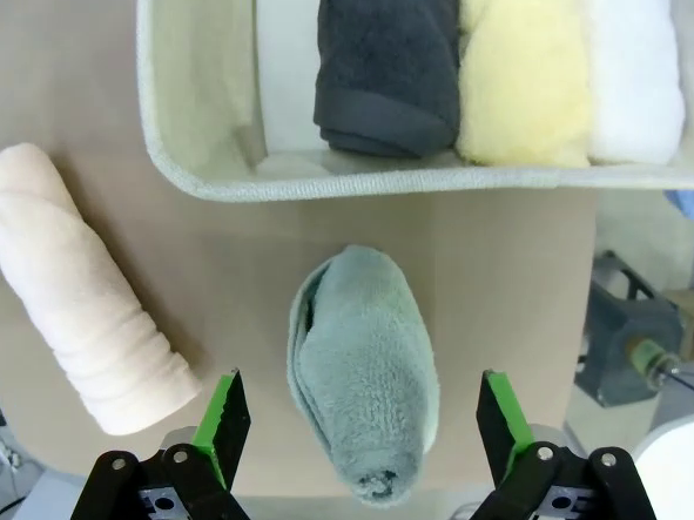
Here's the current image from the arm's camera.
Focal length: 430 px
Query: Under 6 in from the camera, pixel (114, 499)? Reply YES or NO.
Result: YES
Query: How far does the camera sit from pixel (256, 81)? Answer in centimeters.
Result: Roughly 25.5 cm.
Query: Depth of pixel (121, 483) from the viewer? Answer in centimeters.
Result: Roughly 8.0 cm from the viewpoint.
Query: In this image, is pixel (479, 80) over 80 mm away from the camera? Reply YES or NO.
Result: YES
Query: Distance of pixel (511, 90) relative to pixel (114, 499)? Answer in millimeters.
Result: About 222 mm.
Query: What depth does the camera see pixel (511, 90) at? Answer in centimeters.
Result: It's about 18.9 cm away.
